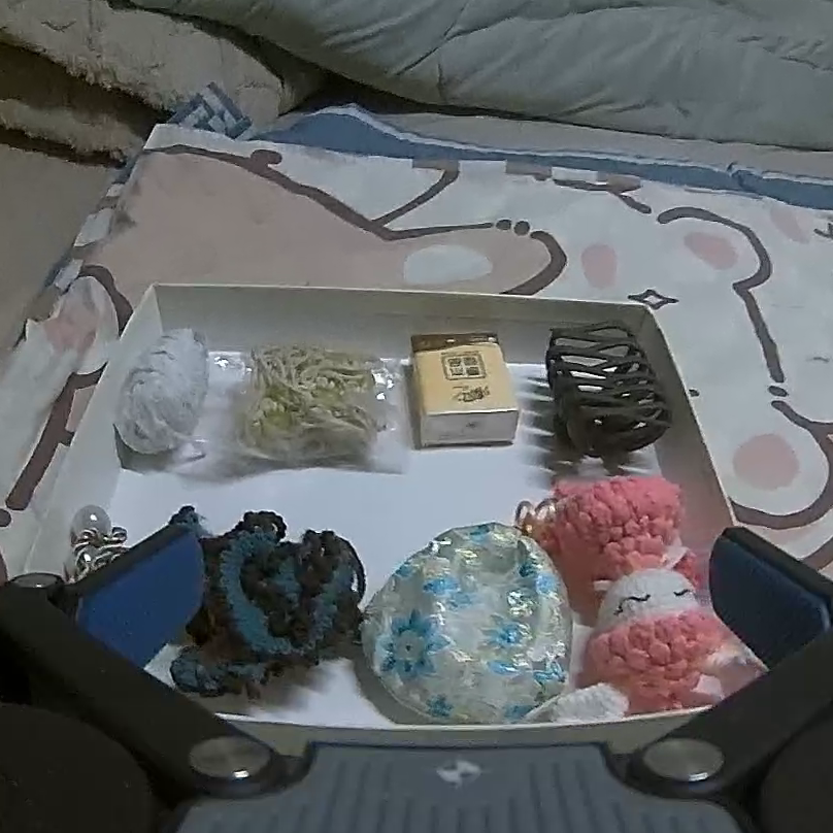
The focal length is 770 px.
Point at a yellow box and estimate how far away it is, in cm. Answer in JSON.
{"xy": [463, 401], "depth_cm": 42.4}
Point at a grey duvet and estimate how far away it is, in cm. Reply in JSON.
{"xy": [613, 13], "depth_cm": 81.1}
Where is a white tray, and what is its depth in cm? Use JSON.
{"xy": [396, 298], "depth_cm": 46.5}
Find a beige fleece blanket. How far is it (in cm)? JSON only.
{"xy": [66, 66], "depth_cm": 62.1}
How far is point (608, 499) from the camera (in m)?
0.333
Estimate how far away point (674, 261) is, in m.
0.586
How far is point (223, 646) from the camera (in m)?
0.280
